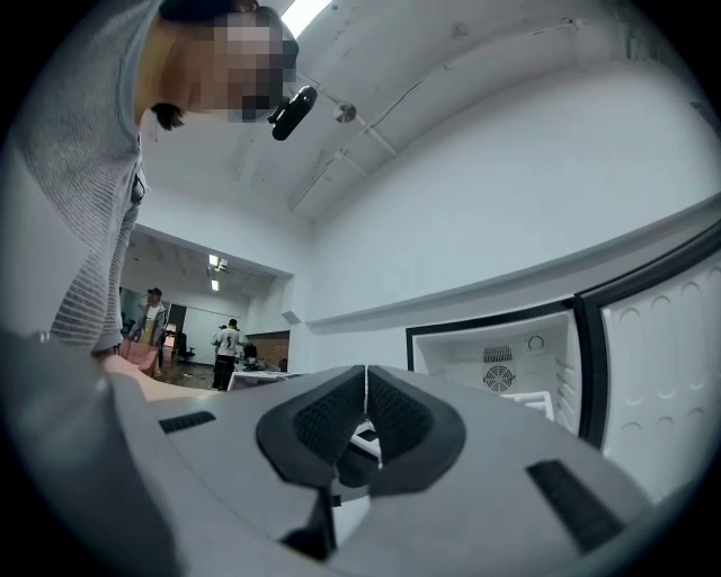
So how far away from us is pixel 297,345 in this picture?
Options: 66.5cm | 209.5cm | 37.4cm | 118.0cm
209.5cm
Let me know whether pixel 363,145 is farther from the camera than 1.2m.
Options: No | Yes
Yes
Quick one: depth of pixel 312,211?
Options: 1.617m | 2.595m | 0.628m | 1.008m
2.595m
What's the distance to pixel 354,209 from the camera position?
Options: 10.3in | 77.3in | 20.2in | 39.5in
77.3in
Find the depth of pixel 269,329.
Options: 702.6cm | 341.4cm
341.4cm
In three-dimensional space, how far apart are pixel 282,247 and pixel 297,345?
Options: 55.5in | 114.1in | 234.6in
55.5in
